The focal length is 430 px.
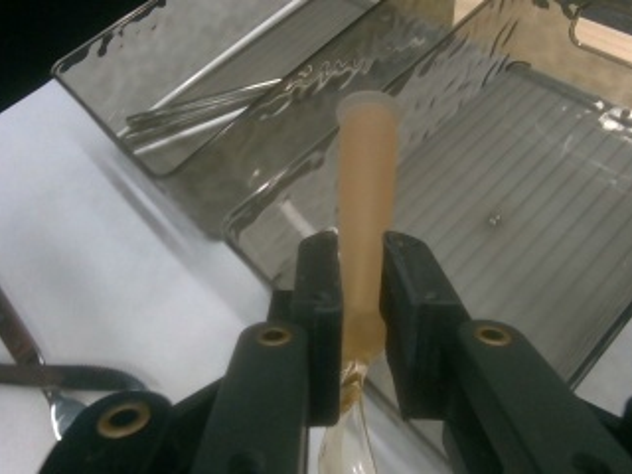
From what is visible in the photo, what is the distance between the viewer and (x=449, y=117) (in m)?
0.305

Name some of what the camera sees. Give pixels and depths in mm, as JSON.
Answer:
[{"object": "pale wooden handle", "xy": [364, 186], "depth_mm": 101}]

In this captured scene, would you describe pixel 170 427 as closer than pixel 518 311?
Yes

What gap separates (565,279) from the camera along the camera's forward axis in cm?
23.8

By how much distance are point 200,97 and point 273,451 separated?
0.354m

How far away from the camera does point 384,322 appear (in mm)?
91

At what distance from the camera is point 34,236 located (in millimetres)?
325

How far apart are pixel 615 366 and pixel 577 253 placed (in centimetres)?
6.3

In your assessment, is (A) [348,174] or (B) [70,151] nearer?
(A) [348,174]

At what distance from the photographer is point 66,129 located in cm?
37.7

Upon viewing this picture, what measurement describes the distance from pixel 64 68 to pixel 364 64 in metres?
0.207

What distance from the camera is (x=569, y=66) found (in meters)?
0.294

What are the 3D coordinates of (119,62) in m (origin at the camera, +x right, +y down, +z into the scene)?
(-0.148, -0.132, 0.324)

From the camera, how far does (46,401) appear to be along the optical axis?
0.260 metres

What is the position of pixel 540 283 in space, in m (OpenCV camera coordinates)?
(0.126, 0.026, 0.240)

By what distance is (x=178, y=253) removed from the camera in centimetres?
29.5

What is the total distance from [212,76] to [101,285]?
0.198 metres

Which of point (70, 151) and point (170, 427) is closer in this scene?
point (170, 427)
